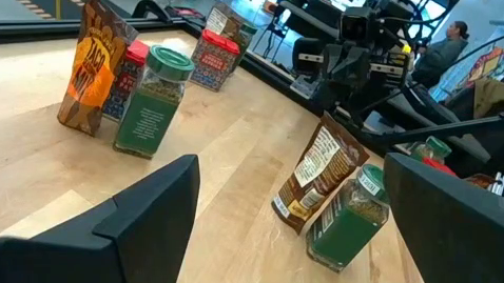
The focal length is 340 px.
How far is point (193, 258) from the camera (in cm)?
27.2
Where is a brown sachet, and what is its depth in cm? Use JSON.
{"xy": [333, 155], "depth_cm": 34.3}
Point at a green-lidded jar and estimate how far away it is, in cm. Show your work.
Pixel: (151, 108)
Endpoints: (130, 152), (176, 52)
Span in pixels = sqrt((176 - 130)**2 + (152 - 52)**2) = 110 px
True span ~ 10.9 cm
Distance from the camera = focal length * true span / span in pixels = 340 * 10.9 / 110 = 33.7 cm
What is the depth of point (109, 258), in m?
0.057
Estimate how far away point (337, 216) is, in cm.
32.8
